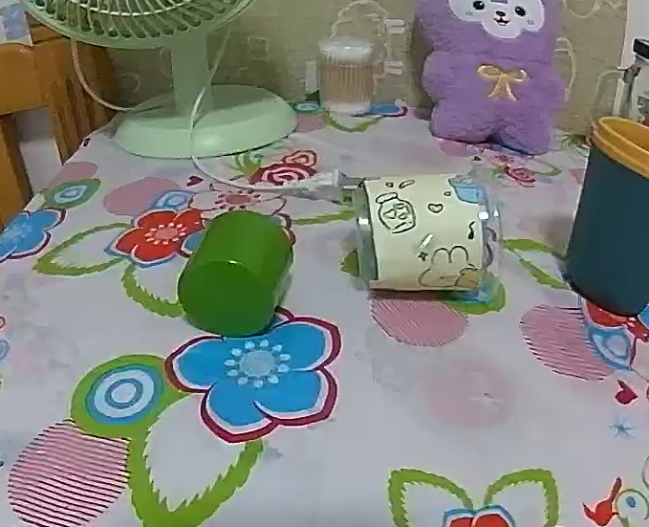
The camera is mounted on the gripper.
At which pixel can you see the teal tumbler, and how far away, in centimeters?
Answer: (634, 217), 30.6 centimeters
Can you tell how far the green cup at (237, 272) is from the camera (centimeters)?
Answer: 28.0 centimeters
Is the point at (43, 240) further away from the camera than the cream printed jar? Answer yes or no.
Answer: yes
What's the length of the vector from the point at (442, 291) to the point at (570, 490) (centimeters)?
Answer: 14.4 centimeters
